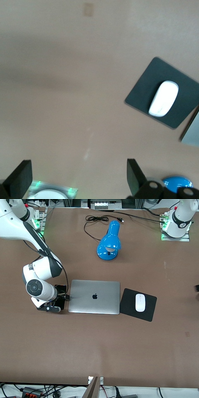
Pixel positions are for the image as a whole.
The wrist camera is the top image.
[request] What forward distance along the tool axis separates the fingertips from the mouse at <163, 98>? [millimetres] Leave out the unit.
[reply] 303
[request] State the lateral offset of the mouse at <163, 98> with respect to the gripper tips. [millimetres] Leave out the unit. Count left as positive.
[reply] -221
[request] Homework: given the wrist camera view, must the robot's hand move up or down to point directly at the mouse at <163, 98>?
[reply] up
